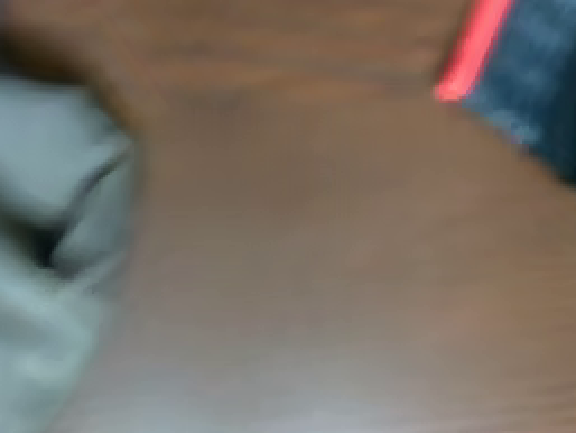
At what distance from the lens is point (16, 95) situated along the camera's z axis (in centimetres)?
25.4

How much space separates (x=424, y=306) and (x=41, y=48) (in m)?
0.188

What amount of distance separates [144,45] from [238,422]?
0.521ft

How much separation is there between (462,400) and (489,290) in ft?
0.166

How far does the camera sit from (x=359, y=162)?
31.2cm

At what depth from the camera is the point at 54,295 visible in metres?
0.237

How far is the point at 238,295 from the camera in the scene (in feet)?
1.011

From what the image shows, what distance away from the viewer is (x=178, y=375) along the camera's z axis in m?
0.307

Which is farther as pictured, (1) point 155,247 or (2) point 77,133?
(1) point 155,247

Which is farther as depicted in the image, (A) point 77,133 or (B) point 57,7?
(B) point 57,7

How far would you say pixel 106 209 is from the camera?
0.260m

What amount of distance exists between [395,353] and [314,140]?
0.099m

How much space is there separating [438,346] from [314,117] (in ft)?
0.372

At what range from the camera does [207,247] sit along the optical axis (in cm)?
30.7

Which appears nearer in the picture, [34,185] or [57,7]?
[34,185]

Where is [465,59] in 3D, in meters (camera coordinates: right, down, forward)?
(0.078, -0.069, 0.312)

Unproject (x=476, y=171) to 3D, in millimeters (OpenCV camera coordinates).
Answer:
(84, -20, 317)

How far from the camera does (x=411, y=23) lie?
0.313 meters

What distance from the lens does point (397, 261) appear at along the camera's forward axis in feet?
1.031

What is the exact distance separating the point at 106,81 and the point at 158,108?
0.072 ft

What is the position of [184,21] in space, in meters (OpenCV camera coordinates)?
(-0.040, -0.079, 0.304)
